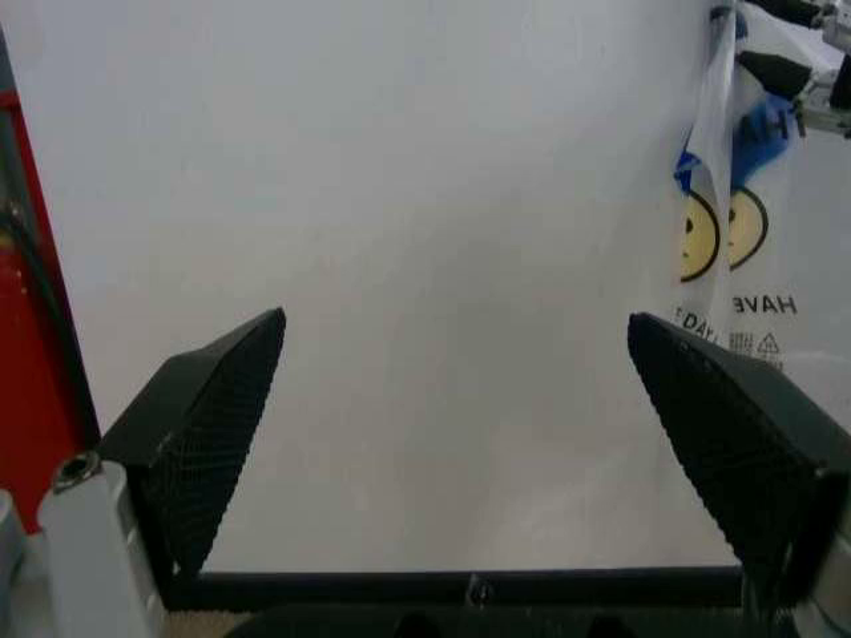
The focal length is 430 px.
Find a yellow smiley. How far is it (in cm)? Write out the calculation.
Location: (701, 238)
Edge pixels: (684, 236), (719, 239)
Span in pixels = √((719 − 684)² + (239 − 236)²) = 35 px
Real span ≈ 4.0 cm
Depth = focal length × real span ÷ span in pixels = 430 × 4.0 ÷ 35 = 49.1 cm
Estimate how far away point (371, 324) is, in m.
0.540
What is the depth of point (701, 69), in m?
0.457
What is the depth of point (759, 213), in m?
0.487
